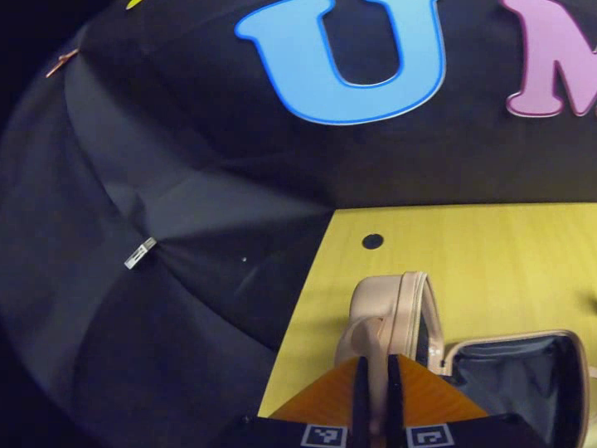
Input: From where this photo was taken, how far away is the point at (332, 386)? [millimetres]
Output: 102 mm
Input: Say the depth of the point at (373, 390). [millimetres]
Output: 98 mm
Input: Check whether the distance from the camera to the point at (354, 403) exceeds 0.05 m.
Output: Yep
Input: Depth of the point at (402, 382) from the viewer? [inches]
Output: 3.8 in
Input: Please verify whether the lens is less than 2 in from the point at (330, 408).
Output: Nope
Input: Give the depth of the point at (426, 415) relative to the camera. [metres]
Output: 0.066 m
